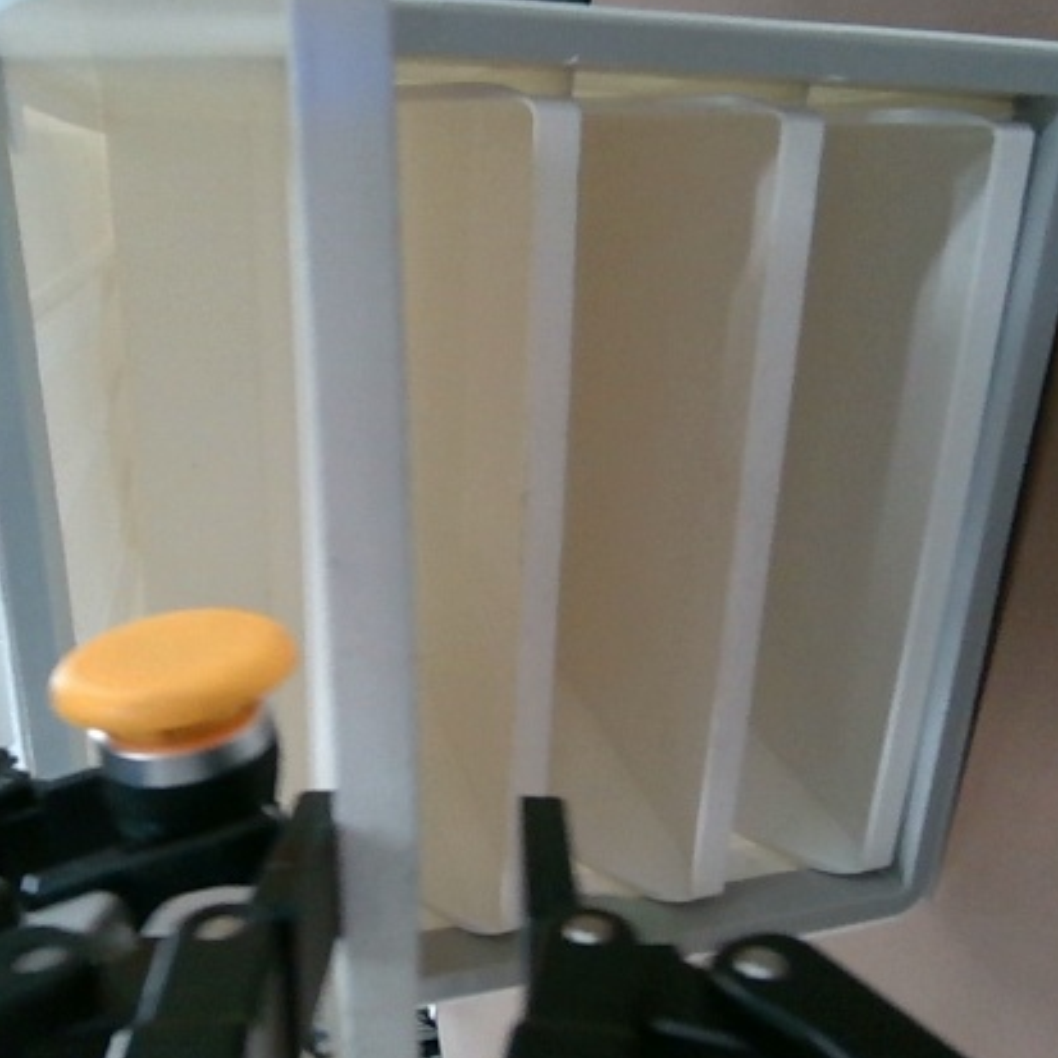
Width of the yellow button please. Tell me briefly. 4.4cm wide.
